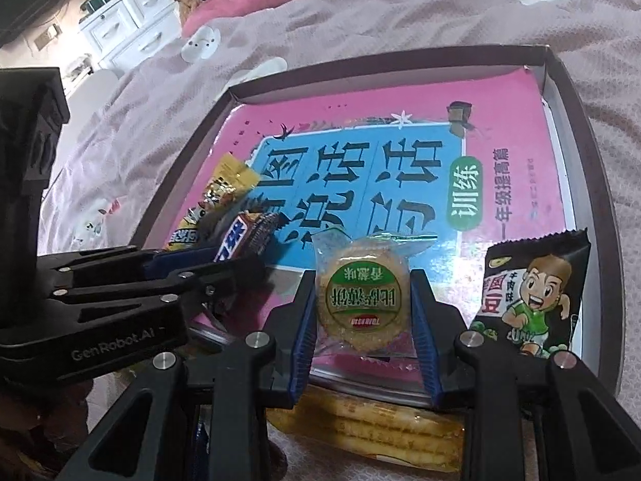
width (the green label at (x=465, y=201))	0.8 inches
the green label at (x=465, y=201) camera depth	6.7 inches
